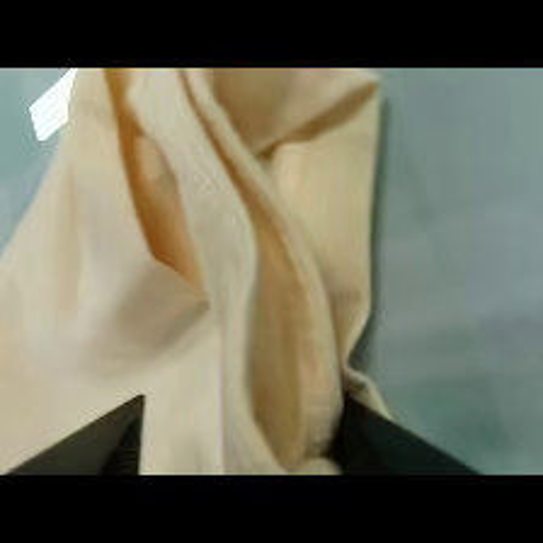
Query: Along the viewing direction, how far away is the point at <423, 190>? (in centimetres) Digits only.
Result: 14.1
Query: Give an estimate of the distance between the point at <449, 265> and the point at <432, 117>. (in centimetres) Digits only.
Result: 3.6
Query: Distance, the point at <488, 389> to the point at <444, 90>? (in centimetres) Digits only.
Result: 7.2
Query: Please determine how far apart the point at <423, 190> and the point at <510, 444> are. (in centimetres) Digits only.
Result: 6.6
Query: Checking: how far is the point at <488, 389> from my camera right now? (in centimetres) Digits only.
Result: 13.6
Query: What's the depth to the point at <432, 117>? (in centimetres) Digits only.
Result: 13.2
